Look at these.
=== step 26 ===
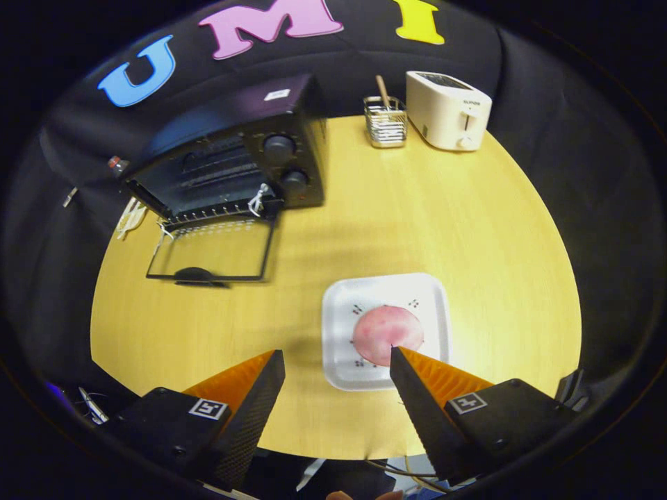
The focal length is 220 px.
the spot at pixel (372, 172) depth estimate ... 0.411m
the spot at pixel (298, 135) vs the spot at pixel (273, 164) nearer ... the spot at pixel (298, 135)
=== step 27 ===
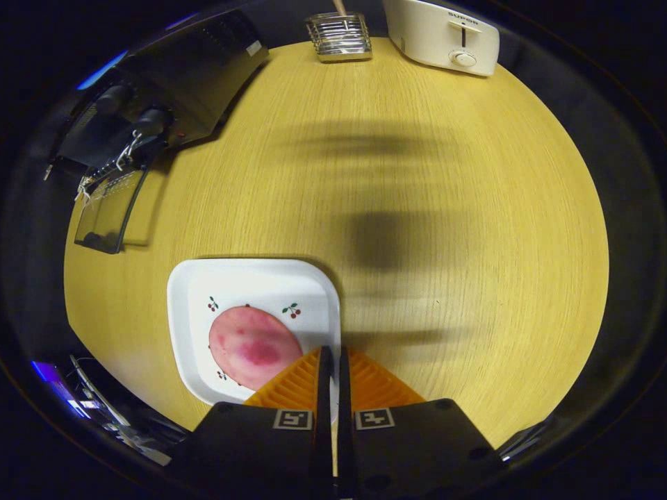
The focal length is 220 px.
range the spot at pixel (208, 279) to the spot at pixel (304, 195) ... 0.115m
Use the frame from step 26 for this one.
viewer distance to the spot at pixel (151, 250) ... 0.420m
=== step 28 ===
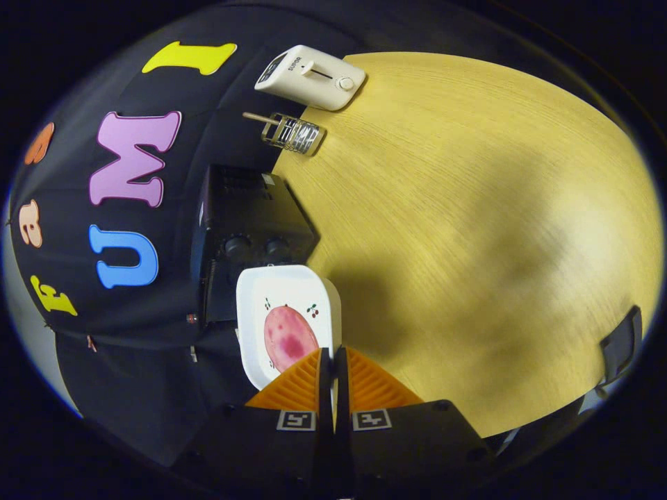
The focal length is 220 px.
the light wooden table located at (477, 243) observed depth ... 0.186m
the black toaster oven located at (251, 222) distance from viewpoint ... 0.308m
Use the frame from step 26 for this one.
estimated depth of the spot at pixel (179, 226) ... 0.382m
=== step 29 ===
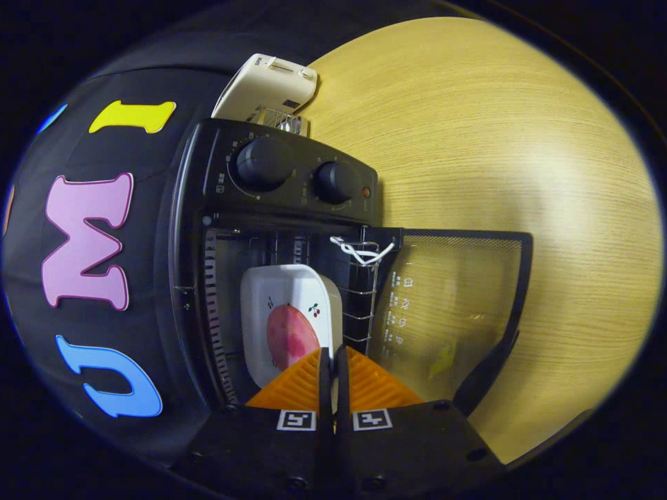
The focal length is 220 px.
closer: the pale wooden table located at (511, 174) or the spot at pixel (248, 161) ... the spot at pixel (248, 161)
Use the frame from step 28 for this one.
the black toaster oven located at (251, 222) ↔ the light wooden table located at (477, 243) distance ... 0.289m
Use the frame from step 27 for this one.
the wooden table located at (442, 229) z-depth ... 0.145m
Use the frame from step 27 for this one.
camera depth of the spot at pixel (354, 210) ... 0.160m
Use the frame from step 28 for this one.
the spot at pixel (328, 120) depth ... 0.389m
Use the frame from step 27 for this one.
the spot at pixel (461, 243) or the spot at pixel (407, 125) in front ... the spot at pixel (461, 243)
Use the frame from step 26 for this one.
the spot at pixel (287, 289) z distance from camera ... 0.311m
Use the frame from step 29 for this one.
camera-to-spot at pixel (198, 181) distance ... 0.093m
